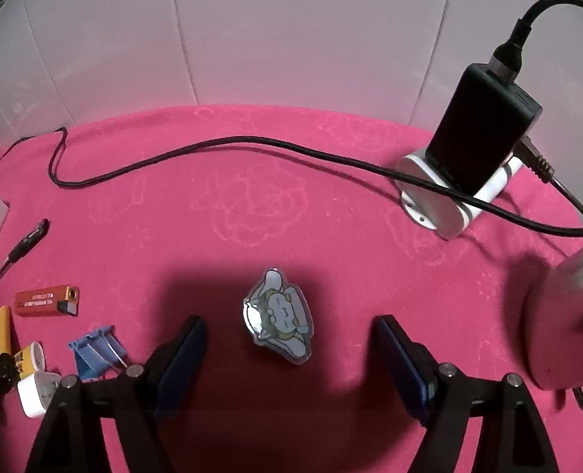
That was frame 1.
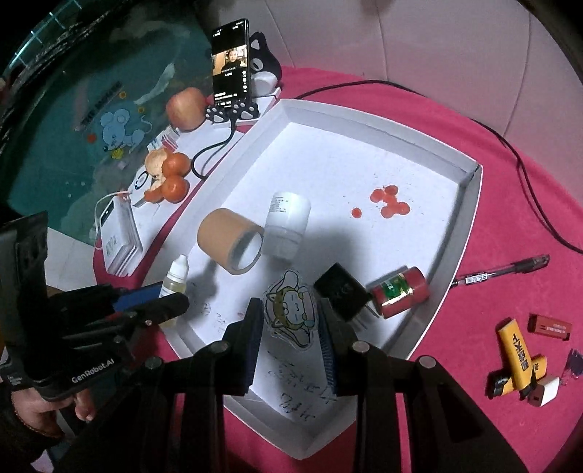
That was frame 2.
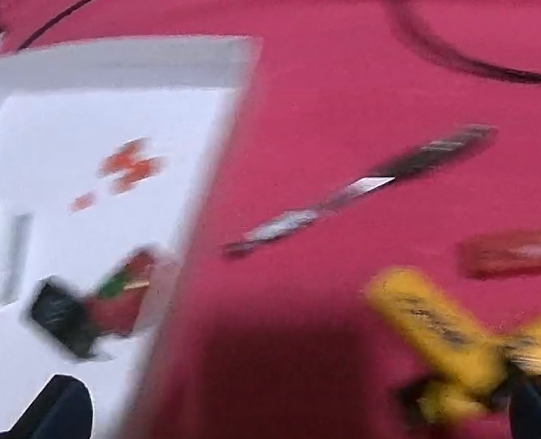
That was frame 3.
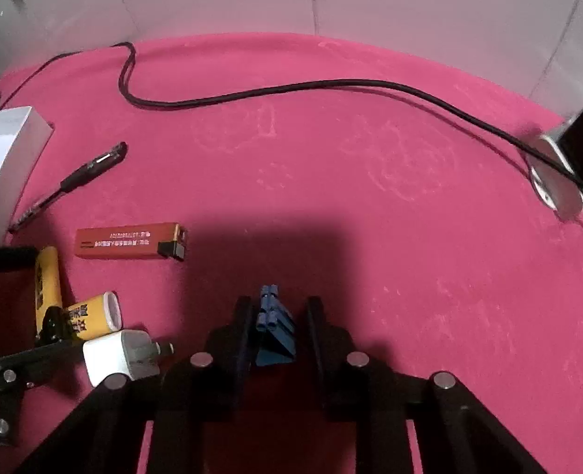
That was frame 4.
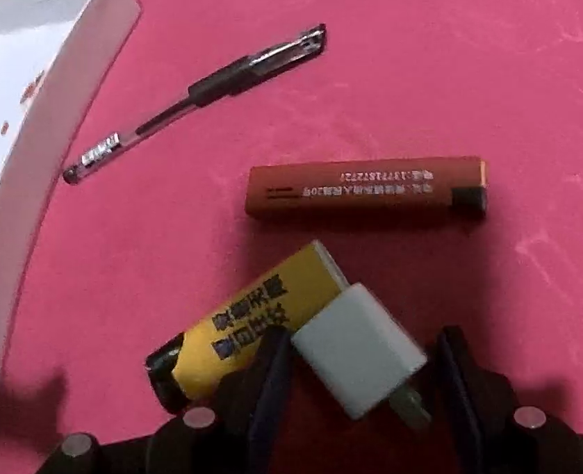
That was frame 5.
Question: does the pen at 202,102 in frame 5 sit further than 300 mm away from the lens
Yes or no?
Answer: no

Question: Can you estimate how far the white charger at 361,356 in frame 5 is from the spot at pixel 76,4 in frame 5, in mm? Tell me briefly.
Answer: Around 283 mm, point to point.

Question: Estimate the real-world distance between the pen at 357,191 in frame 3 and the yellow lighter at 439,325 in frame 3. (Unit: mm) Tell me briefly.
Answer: They're about 83 mm apart.

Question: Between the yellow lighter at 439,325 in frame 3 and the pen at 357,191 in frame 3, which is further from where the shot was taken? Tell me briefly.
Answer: The pen.

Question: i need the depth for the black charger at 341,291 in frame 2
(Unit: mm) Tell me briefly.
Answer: I'd estimate 170 mm.

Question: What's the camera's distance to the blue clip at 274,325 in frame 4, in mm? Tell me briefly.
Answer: The blue clip at 274,325 in frame 4 sits about 107 mm away.

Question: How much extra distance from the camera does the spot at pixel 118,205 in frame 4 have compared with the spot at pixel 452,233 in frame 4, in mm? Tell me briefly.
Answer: by 29 mm

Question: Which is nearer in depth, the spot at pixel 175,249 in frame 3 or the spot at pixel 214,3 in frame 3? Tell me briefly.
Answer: The spot at pixel 175,249 in frame 3 is in front.

